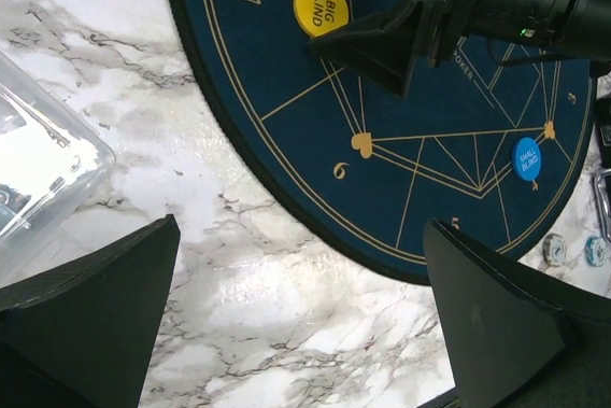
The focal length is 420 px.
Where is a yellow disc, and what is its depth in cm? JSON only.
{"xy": [321, 9], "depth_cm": 34.3}
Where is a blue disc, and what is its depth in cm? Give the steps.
Location: (526, 157)
Opposite edges: (527, 138), (527, 180)
Size in pixels = 180 - 138 = 42 px
Physical size ≈ 4.9 cm
Depth = focal length * physical size / size in pixels = 420 * 4.9 / 42 = 49.0 cm
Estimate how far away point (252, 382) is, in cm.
30.7
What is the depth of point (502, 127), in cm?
47.0
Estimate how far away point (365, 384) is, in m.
0.362
